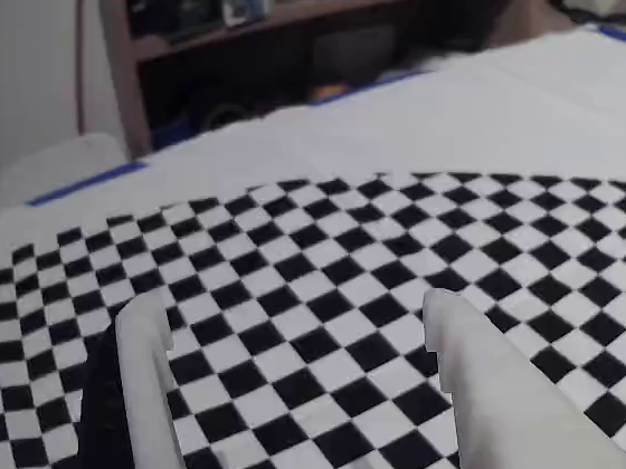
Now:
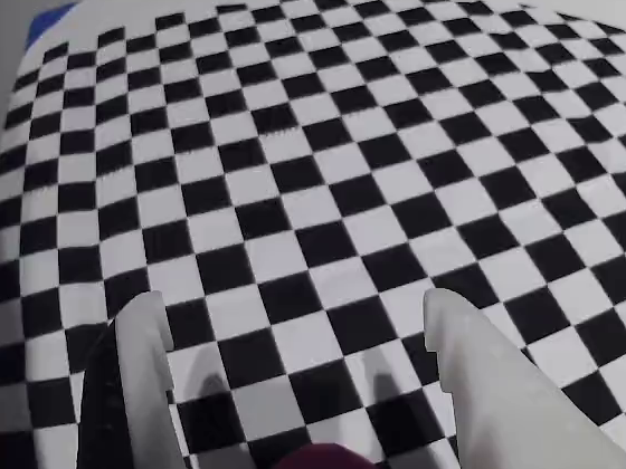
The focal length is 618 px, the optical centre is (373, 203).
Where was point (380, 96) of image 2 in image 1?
[252, 289]
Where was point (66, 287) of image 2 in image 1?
out of view
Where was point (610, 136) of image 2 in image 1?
[466, 283]
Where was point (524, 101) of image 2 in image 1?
[381, 269]
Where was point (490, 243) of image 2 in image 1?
[357, 403]
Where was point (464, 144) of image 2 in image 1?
[328, 320]
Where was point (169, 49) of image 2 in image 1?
[72, 264]
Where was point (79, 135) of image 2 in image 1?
[10, 346]
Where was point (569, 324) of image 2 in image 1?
[436, 457]
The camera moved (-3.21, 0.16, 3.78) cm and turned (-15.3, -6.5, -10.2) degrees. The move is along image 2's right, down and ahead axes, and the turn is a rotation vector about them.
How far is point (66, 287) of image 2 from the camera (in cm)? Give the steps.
Same point in image 1: out of view, so can't triangulate
Estimated depth ≈ 22.3 cm
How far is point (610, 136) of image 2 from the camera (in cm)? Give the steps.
Same point in image 1: (466, 283)
Lens distortion: too large to triangulate
Estimated depth ≈ 28.6 cm
